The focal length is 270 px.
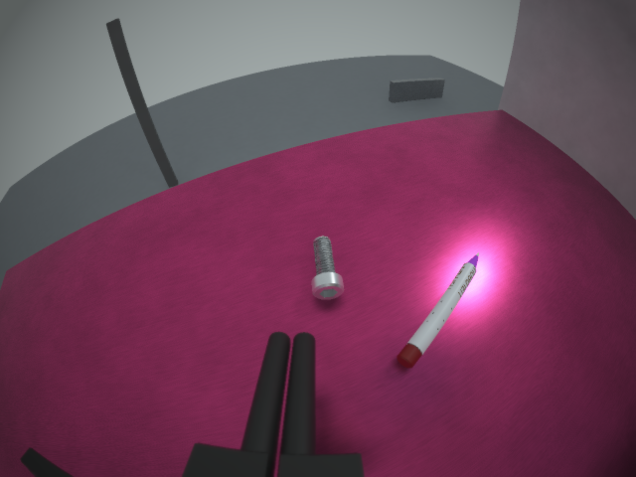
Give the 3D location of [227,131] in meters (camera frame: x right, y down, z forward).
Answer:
(-0.878, -1.032, 2.410)

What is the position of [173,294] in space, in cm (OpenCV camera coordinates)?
(-13.5, 5.2, 22.7)

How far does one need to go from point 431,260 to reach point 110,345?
1.025ft

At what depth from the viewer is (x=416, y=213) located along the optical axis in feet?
0.91

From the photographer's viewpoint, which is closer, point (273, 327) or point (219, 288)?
point (273, 327)

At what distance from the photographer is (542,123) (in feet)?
1.31

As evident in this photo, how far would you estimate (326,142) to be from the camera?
1.241 ft

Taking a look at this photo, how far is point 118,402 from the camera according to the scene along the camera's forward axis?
0.516ft

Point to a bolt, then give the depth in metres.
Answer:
(325,271), 0.214 metres

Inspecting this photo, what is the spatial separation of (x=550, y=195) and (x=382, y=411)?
365 millimetres

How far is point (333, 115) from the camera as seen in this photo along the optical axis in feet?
8.09

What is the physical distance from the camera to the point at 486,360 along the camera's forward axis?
172 mm

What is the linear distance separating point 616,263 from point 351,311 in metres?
0.37

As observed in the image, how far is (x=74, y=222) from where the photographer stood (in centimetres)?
175.4

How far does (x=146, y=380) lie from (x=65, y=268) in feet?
0.73

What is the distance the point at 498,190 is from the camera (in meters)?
0.30

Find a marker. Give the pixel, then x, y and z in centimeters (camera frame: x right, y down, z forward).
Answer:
[438, 315], at (9.1, 5.8, 18.7)

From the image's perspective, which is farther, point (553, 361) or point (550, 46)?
point (550, 46)

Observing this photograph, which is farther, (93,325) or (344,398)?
(93,325)
